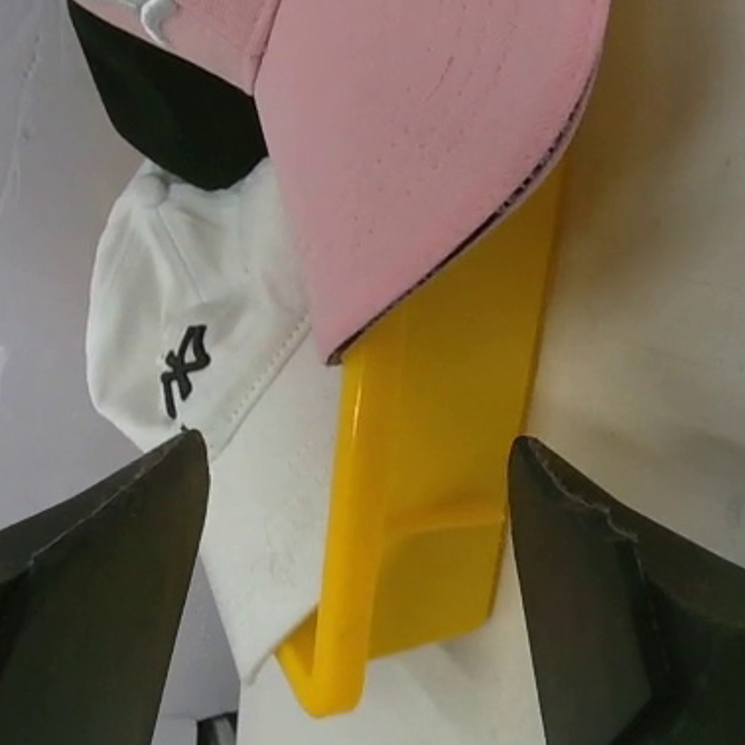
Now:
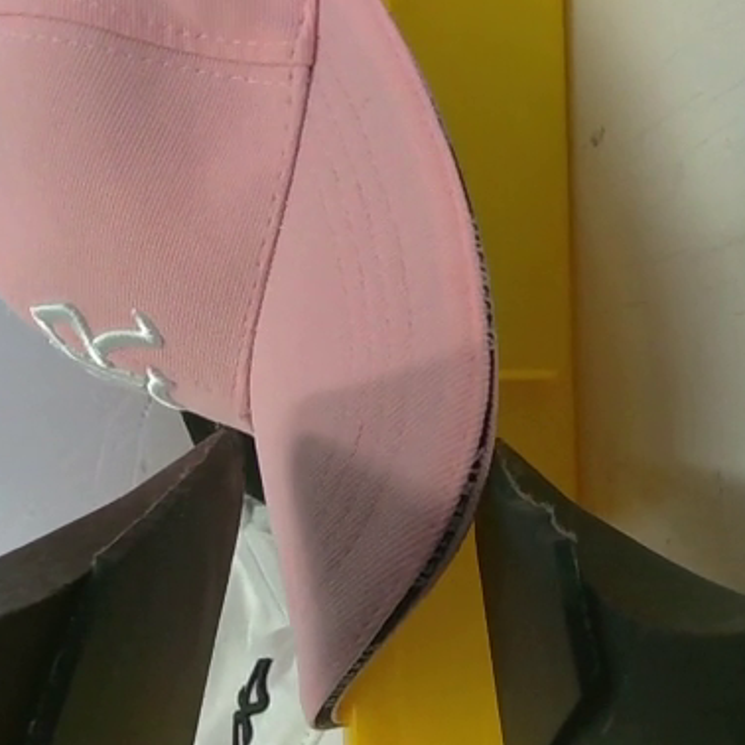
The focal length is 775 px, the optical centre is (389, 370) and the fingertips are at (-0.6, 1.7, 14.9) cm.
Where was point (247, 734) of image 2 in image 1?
[185, 388]
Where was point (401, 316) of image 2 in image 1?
out of view
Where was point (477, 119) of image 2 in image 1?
out of view
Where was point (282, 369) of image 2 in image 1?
[327, 3]
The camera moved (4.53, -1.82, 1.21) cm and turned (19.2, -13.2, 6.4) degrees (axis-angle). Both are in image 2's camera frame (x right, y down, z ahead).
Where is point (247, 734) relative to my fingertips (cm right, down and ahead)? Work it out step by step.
In image 1: (185, 388)
Lens distortion: small
With the camera's turn undone = (185, 388) rotated by (-19.2, 13.2, -6.4) degrees = (380, 670)
Parallax in x = 380 - 247 = 133 px
Pixels from centre = 380 - 389 = -9 px
Depth = (focal length * move right - pixels from centre * move ahead) / parallax = (775 * 4.53 - (-9) * 1.21) / 133 = (3510.75 - (-10.89)) / 133 = 3521.64 / 133 = 26.5 cm
Right of the camera ~ -4.9 cm
Down from the camera ~ 12.6 cm
Offset = (right, down, depth) - fingertips = (-4.9, 12.6, 26.5) - (-0.6, 1.7, 14.9) = (-4.3, 10.9, 11.6) cm
Would the fingertips close on that exact spot? no
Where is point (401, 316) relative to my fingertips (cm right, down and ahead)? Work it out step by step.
In image 1: out of view, so can't triangulate
Depth ~ 13.2 cm
Right of the camera = (x - centre x) * depth / focal length = (401 - 389) * 13.2 / 775 = 0.2 cm
Down from the camera = (y - centre y) * depth / focal length = (316 - 370) * 13.2 / 775 = -0.9 cm
Offset = (right, down, depth) - fingertips = (0.2, -0.9, 13.2) - (-0.6, 1.7, 14.9) = (0.8, -2.6, -1.7) cm
Would the fingertips close on that exact spot? no
